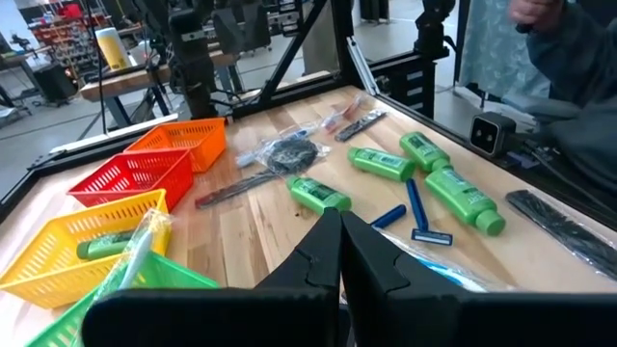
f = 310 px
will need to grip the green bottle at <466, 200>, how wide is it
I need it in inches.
1.5 in
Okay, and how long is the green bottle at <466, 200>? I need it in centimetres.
9.9 cm
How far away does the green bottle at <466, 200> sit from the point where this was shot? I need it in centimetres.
33.1 cm
